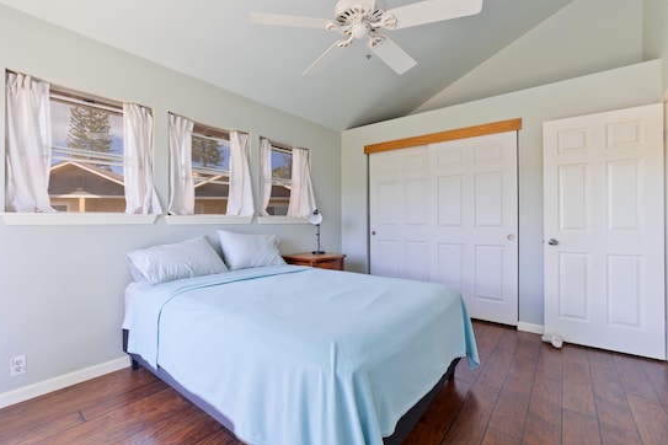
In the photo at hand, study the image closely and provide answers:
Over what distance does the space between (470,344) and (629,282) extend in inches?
65.8

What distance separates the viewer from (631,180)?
266cm

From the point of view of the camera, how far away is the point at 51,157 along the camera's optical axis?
6.66 feet

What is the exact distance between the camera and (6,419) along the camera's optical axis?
1683 mm

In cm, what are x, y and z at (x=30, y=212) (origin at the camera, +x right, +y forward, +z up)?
(-198, 192, 7)

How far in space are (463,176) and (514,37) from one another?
6.04 ft

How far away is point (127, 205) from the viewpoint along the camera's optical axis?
239 centimetres

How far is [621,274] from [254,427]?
10.3 feet

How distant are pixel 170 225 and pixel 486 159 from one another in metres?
3.28

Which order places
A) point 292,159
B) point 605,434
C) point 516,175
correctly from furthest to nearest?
point 292,159 > point 516,175 > point 605,434

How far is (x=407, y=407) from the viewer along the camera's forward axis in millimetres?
1348

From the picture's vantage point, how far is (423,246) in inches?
152

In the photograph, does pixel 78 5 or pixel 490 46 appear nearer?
pixel 78 5

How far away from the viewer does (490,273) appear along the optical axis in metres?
3.44

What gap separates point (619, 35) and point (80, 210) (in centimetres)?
530

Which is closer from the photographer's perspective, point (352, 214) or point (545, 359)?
point (545, 359)

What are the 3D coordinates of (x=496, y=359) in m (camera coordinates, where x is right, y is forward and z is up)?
(1.30, 2.54, -1.11)

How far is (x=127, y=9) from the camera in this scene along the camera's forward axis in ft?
6.73

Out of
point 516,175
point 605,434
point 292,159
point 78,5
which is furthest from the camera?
point 292,159

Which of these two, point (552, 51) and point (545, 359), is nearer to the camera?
point (545, 359)

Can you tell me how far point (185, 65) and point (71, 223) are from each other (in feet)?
5.11

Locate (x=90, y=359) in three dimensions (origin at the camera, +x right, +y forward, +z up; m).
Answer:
(-1.76, 2.15, -0.99)

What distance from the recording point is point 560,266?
2.94 m
